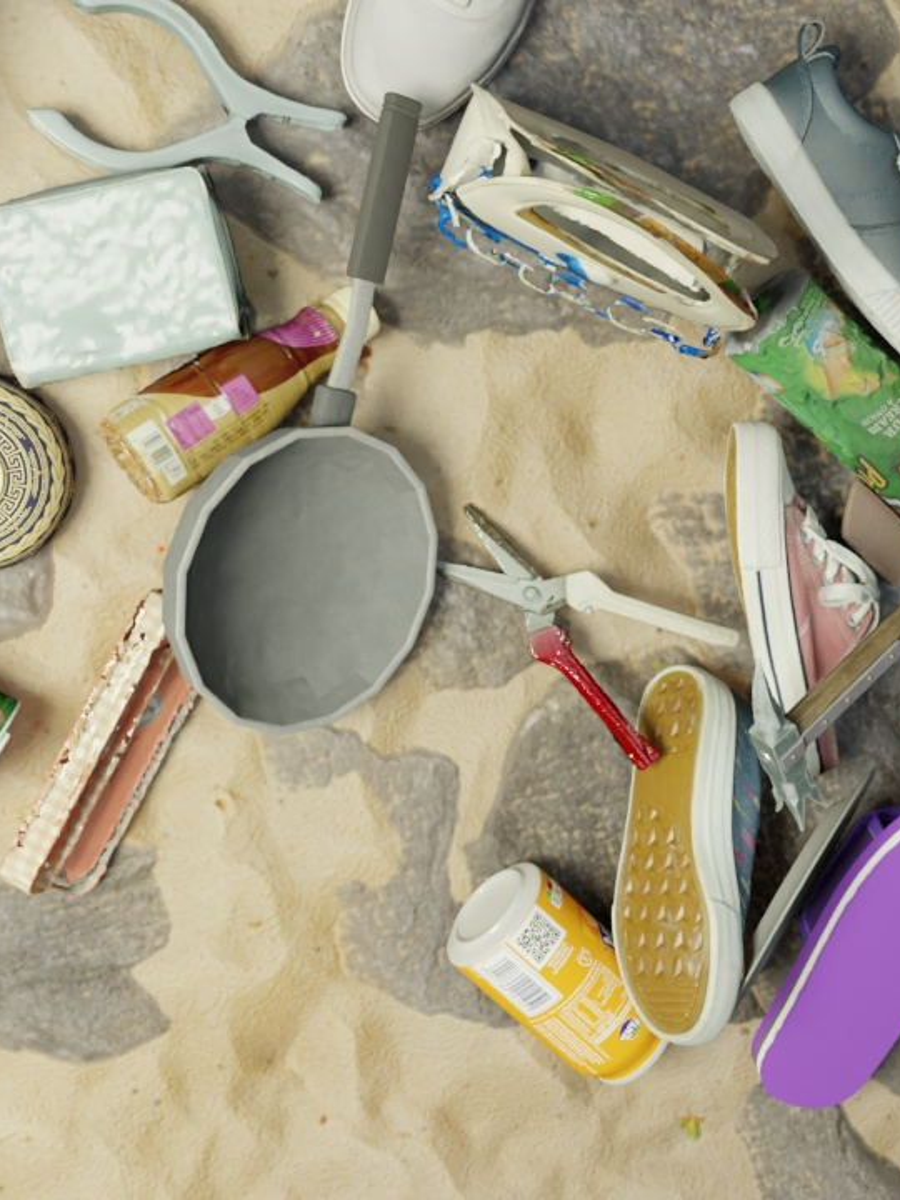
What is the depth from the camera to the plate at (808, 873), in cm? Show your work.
Opposite edges: (880, 770), (736, 1006)
Real span across the line of sight ≈ 17.6 cm
Span in the image = √((880 − 736)² + (1006 − 770)²) = 276 px
Focal length ≈ 1530 px
Depth = focal length × real span ÷ span in the image = 1530 × 17.6 ÷ 276 = 97.6 cm
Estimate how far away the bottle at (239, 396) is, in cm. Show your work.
Opposite edges: (115, 462), (349, 300)
Real span across the line of sight ≈ 16.0 cm
Span in the image = √((349 − 115)² + (462 − 300)²) = 285 px
Depth = focal length × real span ÷ span in the image = 1530 × 16.0 ÷ 285 = 85.9 cm
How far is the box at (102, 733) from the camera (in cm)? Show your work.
Opposite edges: (161, 592), (7, 882)
Real span across the line of sight ≈ 18.6 cm
Span in the image = √((161 − 7)² + (882 − 592)²) = 328 px
Depth = focal length × real span ÷ span in the image = 1530 × 18.6 ÷ 328 = 86.8 cm
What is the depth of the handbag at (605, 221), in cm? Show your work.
Opposite edges: (434, 177), (756, 322)
Real span across the line of sight ≈ 19.5 cm
Span in the image = √((756 − 434)² + (322 − 177)²) = 353 px
Depth = focal length × real span ÷ span in the image = 1530 × 19.5 ÷ 353 = 84.5 cm
